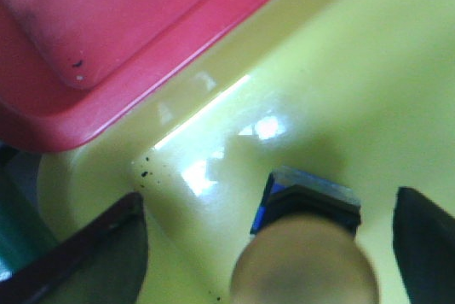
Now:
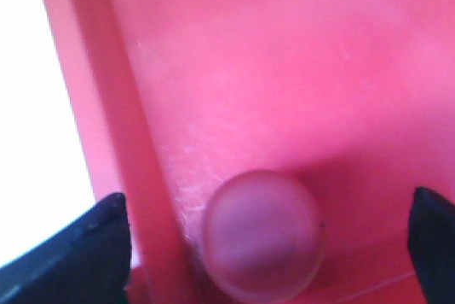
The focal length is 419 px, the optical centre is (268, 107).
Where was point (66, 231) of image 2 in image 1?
on the gripper
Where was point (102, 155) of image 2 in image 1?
out of view
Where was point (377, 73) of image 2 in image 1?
out of view
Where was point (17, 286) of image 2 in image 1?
on the gripper
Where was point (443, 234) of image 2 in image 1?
on the gripper
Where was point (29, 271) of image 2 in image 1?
on the gripper
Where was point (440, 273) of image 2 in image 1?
on the gripper
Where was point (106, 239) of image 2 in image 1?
on the gripper
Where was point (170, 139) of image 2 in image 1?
out of view
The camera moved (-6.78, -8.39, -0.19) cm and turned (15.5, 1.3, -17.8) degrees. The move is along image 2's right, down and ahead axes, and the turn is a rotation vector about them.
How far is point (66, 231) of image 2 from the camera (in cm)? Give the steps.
Same point in image 1: it moves with the camera, so can't triangulate
Depth by eye ~ 9.1 cm
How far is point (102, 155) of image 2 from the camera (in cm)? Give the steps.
Same point in image 1: out of view, so can't triangulate
Depth by eye ~ 17.9 cm
